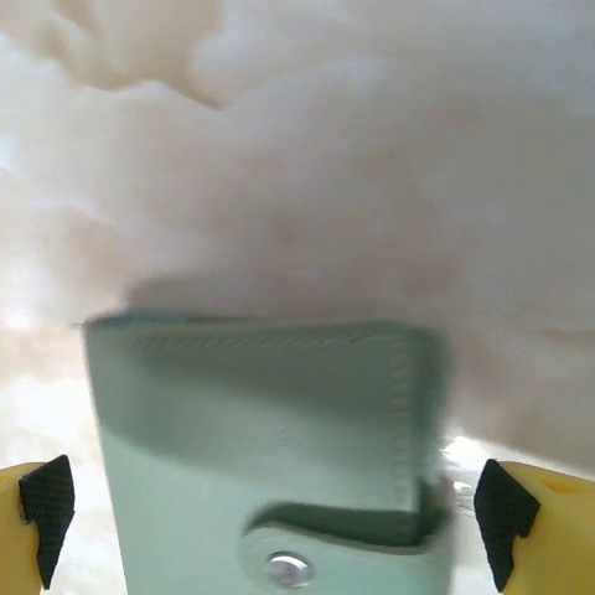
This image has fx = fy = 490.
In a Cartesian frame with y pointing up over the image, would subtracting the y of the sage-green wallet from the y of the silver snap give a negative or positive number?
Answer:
negative
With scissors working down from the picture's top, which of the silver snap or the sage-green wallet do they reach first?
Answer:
the sage-green wallet
